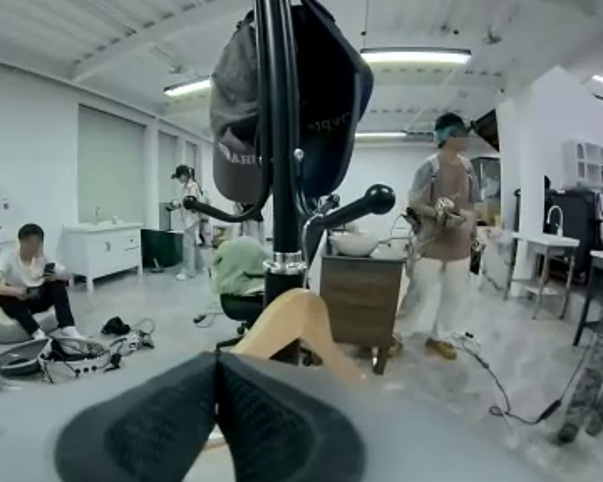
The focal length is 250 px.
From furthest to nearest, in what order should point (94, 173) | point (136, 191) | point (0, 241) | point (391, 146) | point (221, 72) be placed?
point (391, 146)
point (136, 191)
point (94, 173)
point (0, 241)
point (221, 72)

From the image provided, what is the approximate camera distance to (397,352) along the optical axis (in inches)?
74.97

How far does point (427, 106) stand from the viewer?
14.287ft

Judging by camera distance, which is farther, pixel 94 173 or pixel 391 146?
pixel 391 146

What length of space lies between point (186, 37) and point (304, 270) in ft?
10.160

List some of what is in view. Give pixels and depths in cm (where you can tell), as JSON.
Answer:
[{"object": "stand", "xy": [275, 119], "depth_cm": 27.4}, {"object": "hanger", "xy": [297, 323]}]

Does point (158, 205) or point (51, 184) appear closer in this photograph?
point (51, 184)

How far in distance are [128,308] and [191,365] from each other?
9.094 feet

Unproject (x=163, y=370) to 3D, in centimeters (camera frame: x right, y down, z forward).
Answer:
(-4.9, 5.0, 8.0)

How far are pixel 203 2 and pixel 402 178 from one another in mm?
4562

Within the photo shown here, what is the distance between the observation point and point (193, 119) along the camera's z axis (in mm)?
4003

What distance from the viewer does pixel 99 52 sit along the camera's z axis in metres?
1.835

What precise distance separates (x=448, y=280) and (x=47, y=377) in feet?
8.428

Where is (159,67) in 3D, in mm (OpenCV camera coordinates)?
(-1682, -2286, 2499)

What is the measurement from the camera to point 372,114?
4.734 metres

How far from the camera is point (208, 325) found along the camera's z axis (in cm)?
213.6

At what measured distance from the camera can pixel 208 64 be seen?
272.6 cm

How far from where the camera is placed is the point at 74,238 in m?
2.279
